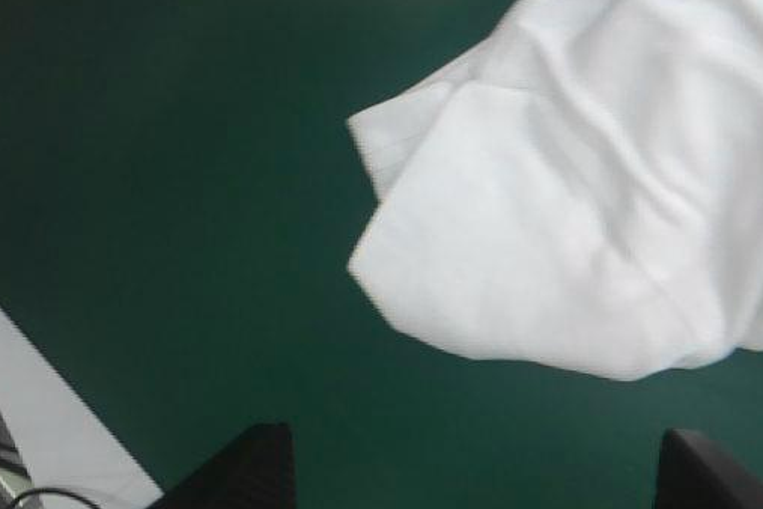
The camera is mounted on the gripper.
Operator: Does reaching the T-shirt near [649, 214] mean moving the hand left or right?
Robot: Right
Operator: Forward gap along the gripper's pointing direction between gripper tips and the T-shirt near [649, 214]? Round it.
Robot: 11 centimetres
